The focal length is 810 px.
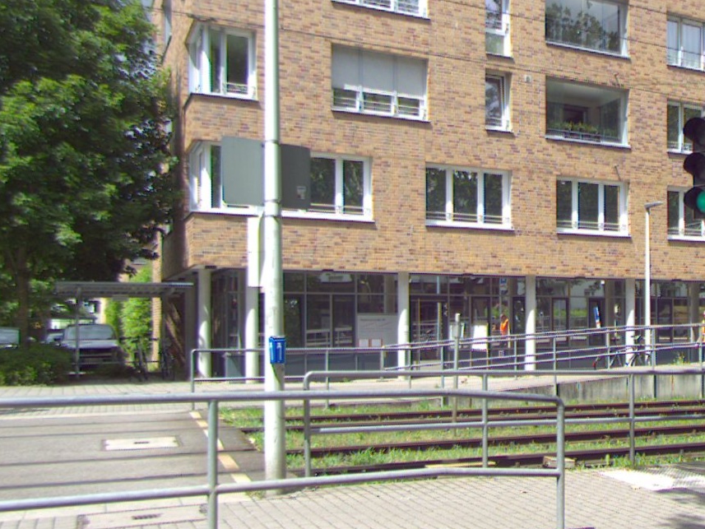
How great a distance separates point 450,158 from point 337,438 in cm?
1420

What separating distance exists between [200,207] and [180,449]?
40.8 feet

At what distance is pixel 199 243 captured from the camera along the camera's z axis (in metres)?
20.8

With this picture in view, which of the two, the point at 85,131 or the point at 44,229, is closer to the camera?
the point at 85,131

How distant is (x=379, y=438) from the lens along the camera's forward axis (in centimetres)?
960

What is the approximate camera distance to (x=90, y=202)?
2149 centimetres

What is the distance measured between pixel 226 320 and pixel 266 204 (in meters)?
15.6

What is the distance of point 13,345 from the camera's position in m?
21.0

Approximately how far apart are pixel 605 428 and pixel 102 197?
45.4ft

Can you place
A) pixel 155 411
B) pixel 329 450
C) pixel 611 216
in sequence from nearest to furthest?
pixel 329 450 < pixel 155 411 < pixel 611 216

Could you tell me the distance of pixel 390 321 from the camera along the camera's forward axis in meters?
23.2

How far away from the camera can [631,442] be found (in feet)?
29.4

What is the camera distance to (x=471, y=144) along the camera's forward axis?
23.1 meters

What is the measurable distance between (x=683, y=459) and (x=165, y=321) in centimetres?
2256

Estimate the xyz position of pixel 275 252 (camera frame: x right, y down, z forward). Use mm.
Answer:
(-561, -88, 6563)

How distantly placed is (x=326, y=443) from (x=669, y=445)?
13.3 ft

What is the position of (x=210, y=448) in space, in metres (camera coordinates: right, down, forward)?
(-1.42, 1.84, 8.77)

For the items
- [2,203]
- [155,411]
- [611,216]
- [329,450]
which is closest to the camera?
[329,450]

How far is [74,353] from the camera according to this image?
23072 millimetres

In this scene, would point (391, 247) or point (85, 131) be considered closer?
point (85, 131)

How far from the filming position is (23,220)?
20337 mm

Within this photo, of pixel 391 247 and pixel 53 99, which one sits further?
pixel 391 247

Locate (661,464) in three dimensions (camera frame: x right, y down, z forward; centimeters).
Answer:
(294, 184, 729)
